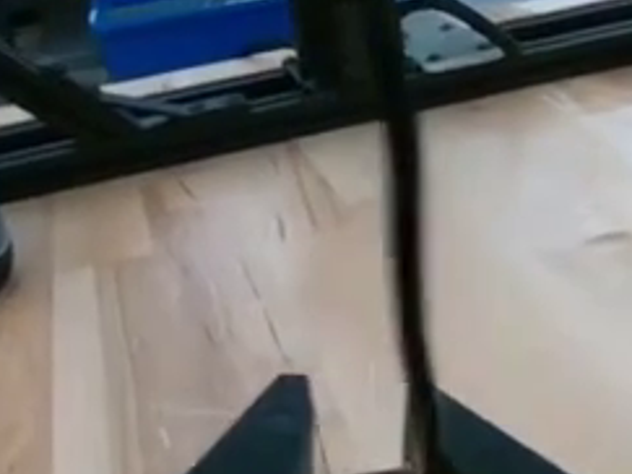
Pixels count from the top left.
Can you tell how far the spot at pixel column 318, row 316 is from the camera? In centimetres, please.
about 29.9 cm
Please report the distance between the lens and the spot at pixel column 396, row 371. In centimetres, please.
about 26.6 cm
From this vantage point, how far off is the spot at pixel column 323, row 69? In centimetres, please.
about 45.7 cm
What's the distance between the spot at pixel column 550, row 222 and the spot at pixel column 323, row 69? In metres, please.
about 0.170 m
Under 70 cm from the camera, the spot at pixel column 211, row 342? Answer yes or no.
yes
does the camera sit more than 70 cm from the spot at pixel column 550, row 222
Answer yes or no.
no
